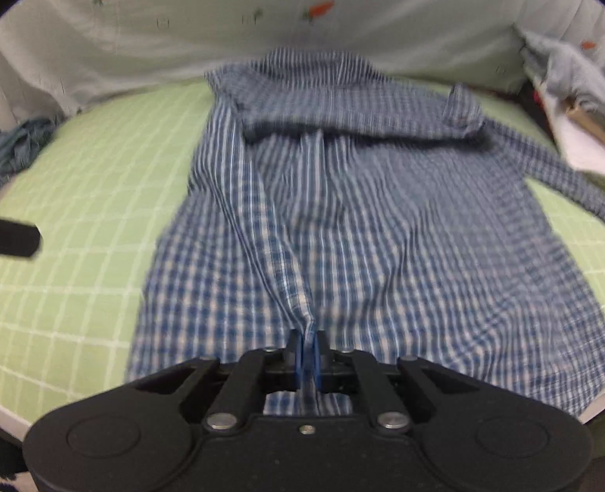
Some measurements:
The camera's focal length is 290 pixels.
point (152, 343) depth estimate = 163 millimetres
the blue-and-white checked cotton shirt near (362, 236) camera depth = 228 millimetres
sensor-to-point (191, 192) distance = 261 millimetres
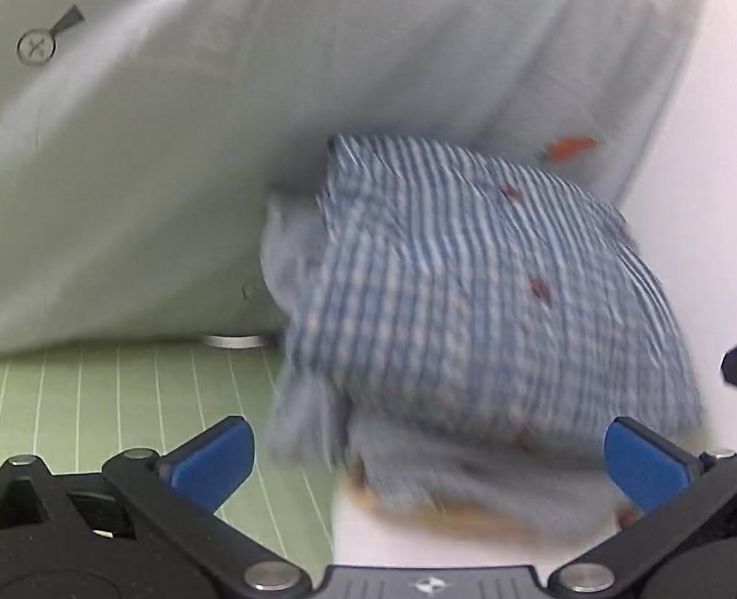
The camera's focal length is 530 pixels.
point (244, 407) depth estimate = 452 millimetres
the green gridded mat near (2, 405) camera depth = 361 millimetres
sensor-to-point (122, 161) distance = 322 millimetres
